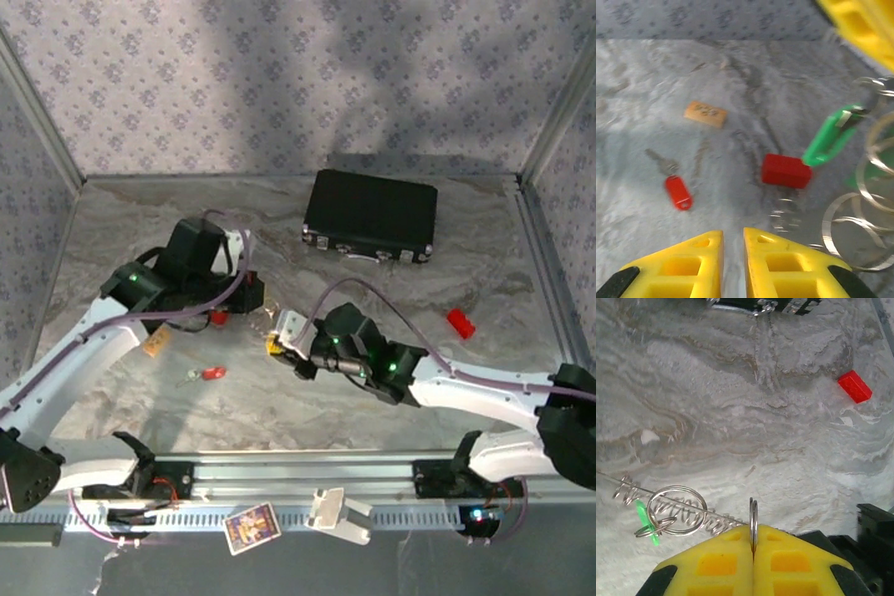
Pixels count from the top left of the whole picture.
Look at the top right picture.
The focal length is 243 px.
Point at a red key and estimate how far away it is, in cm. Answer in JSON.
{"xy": [676, 189], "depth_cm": 29.2}
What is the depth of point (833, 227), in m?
0.30
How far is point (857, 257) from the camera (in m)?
0.28
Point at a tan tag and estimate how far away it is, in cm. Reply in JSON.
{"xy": [706, 113], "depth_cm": 37.8}
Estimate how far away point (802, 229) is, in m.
0.29
